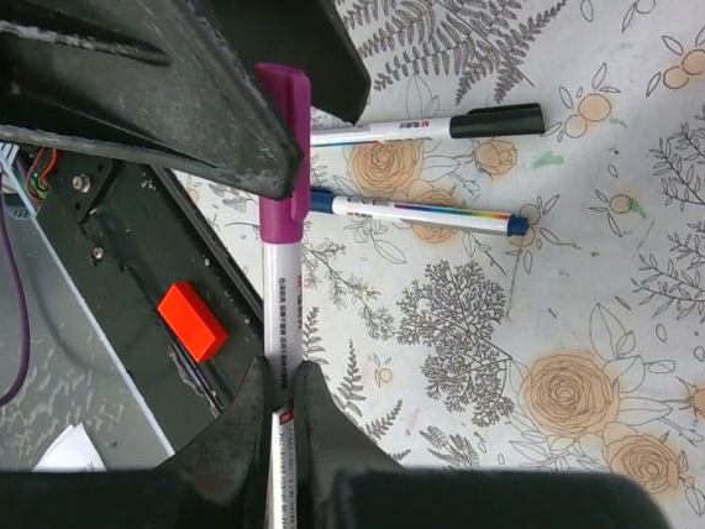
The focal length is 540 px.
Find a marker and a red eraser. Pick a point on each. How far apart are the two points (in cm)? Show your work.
Marker: pixel (474, 221), depth ≈ 25.2 cm
Red eraser: pixel (190, 320), depth ≈ 35.4 cm
Difference in the image plane ≈ 16.1 cm
Depth difference = 35.4 − 25.2 = 10.2 cm
Total distance = √(difference in the image plane² + depth difference²) = √(16.1² + 10.2²) = 19.1 cm
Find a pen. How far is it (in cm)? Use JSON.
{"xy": [282, 213], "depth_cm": 12.8}
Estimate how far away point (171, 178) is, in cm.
37.8
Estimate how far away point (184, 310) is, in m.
0.36
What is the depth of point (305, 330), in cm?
32.3
